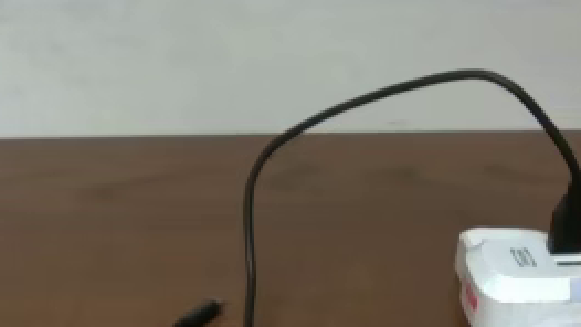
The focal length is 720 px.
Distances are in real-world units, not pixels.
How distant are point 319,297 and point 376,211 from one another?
0.11 meters

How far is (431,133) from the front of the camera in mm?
619

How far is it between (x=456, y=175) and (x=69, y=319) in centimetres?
30.4

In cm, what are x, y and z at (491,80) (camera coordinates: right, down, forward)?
(16.3, -6.6, 59.8)

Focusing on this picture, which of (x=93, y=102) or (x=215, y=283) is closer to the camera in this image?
(x=215, y=283)

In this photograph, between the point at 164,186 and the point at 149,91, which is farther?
the point at 149,91

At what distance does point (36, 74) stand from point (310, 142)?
235mm

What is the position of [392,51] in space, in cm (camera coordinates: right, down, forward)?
(8.3, -9.0, 60.3)

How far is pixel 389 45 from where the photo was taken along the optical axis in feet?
1.97

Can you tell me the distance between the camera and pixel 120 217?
50.1cm

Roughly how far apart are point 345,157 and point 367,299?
189 mm

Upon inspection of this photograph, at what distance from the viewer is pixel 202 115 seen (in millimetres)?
620

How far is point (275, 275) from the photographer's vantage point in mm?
433

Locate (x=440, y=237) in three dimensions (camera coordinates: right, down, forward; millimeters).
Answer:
(98, 49, 470)

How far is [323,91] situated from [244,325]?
0.910 ft

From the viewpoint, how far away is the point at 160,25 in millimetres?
585

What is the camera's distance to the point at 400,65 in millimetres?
607

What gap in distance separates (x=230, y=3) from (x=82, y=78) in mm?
139

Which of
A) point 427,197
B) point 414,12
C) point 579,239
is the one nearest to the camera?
point 579,239

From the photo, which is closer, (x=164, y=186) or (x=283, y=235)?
(x=283, y=235)

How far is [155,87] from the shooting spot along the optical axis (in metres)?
0.61

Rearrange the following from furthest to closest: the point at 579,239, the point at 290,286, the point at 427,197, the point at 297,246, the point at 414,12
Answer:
the point at 414,12 > the point at 427,197 > the point at 297,246 > the point at 290,286 > the point at 579,239

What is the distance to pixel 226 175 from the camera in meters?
0.56
